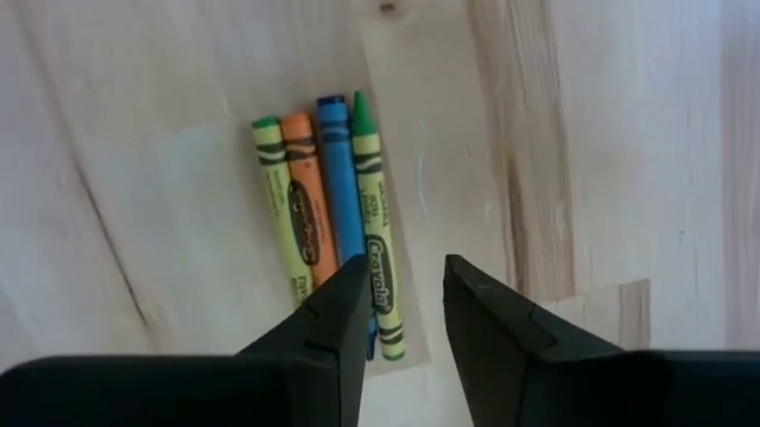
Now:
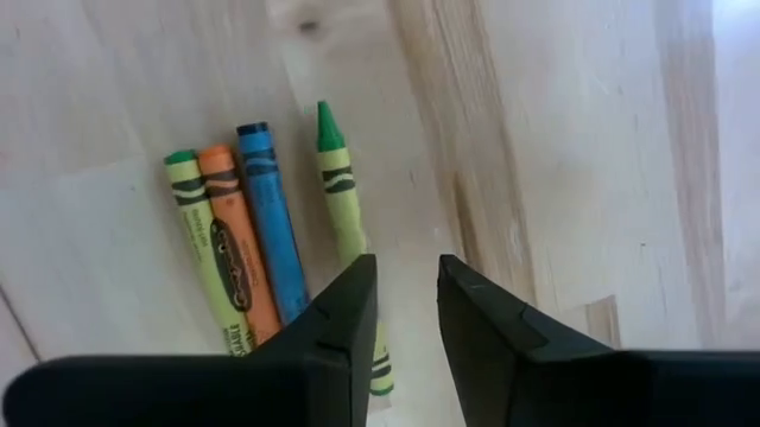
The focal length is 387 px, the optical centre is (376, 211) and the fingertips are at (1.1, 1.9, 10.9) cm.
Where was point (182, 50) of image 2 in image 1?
[272, 25]
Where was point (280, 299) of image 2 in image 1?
[343, 256]
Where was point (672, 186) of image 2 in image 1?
[718, 178]
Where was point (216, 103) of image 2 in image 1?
[299, 75]
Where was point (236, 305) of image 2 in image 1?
[305, 259]
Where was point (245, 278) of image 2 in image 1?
[315, 235]
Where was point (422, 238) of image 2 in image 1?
[474, 211]
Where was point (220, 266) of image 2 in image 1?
[294, 223]
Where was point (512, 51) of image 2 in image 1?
[575, 39]
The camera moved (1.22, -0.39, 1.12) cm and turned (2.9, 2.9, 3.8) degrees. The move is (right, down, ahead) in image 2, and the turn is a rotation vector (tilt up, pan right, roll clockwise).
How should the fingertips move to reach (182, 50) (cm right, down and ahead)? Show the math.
Match in image 1: (272, 25)
Lens distortion: small
Without the rotation = (272, 25) rotated by (-2.9, -2.9, -3.8) degrees = (242, 54)
Shift in x = 242 - 182 = 60 px
Pixels from centre = 242 - 376 = -134 px
Depth = (focal length · move right - pixels from centre · move ahead) / shift = (387 · 1.22 - (-134) · 1.12) / 60 = (472.14 - (-150.08)) / 60 = 622.22 / 60 = 10.4 cm
Right of the camera = (x - centre x) · depth / focal length = (182 - 376) · 10.4 / 387 = -5.2 cm
Down from the camera = (y - centre y) · depth / focal length = (50 - 211) · 10.4 / 387 = -4.3 cm
From the fingertips = (right, down, depth) - fingertips = (-5.2, -4.3, 10.4) - (1.1, 1.9, 10.9) = (-6.3, -6.2, -0.5) cm
Is that point where the fingertips would close? no
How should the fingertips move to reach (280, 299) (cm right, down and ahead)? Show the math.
Match in image 1: (343, 256)
Lens distortion: small
Without the rotation = (343, 256) rotated by (-2.9, -2.9, -3.8) degrees = (327, 279)
Shift in x = 327 - 280 = 47 px
Pixels from centre = 327 - 376 = -49 px
Depth = (focal length · move right - pixels from centre · move ahead) / shift = (387 · 1.22 - (-49) · 1.12) / 47 = (472.14 - (-54.88)) / 47 = 527.02 / 47 = 11.2 cm
Right of the camera = (x - centre x) · depth / focal length = (280 - 376) · 11.2 / 387 = -2.8 cm
Down from the camera = (y - centre y) · depth / focal length = (299 - 211) · 11.2 / 387 = 2.5 cm
From the fingertips = (right, down, depth) - fingertips = (-2.8, 2.5, 11.2) - (1.1, 1.9, 10.9) = (-3.9, 0.6, 0.3) cm
Is that point where the fingertips would close? maybe
